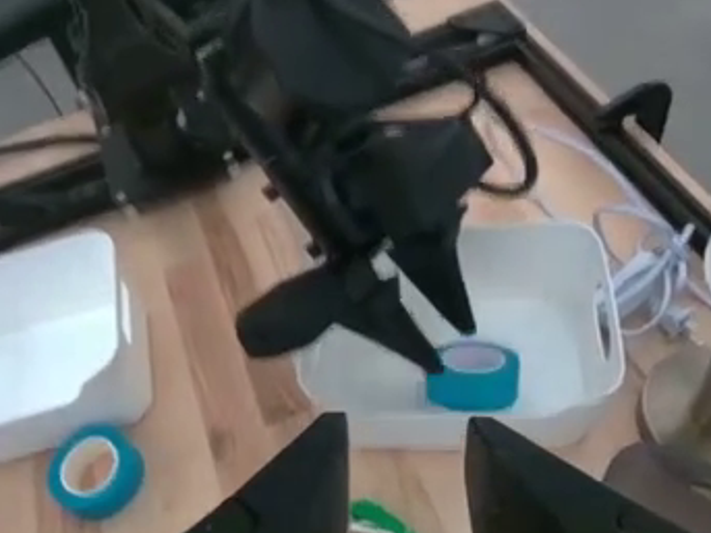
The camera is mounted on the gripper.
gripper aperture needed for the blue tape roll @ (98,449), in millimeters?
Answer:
60 mm.
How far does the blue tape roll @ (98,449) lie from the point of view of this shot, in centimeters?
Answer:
49.3 cm.
